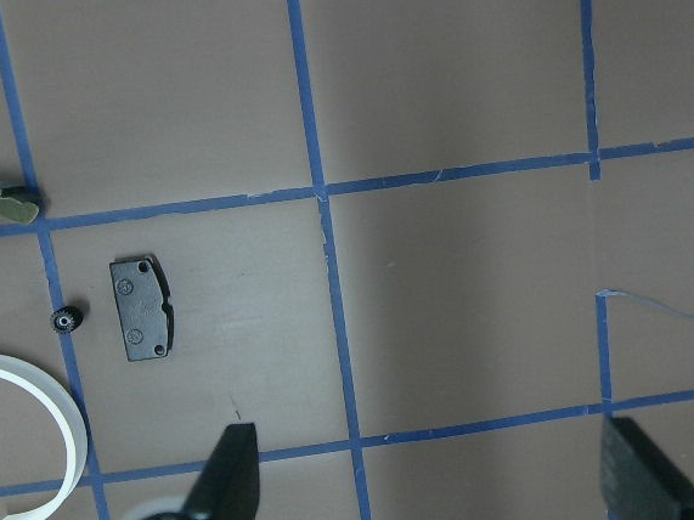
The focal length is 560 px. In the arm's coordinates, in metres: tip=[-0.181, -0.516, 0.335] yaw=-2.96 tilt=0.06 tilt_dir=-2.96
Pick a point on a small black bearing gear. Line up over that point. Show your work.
Small black bearing gear: pixel (66, 318)
Going straight down, the gripper lands at: (375, 253)
Offset right in the picture ≈ -0.263 m
Offset up in the picture ≈ -0.045 m
Picture right, in the arm's axes = (cos(yaw), sin(yaw)) = (cos(-2.96), sin(-2.96)) = (-0.984, -0.181)
Picture up, in the arm's axes = (-sin(yaw), cos(yaw)) = (0.181, -0.984)
Move = offset right × picture right + offset up × picture up = -0.263 × (-0.984, -0.181) + (-0.045) × (0.181, -0.984) = (0.251, 0.092) m
New position = tip + move = (-0.181, -0.516) + (0.251, 0.092) = (0.070, -0.424) m
Distance to move = √(0.251² + 0.092²) = 0.267 m
Lined up before moving (within 0.02 m)? 0.267 ≥ 0.02, so no
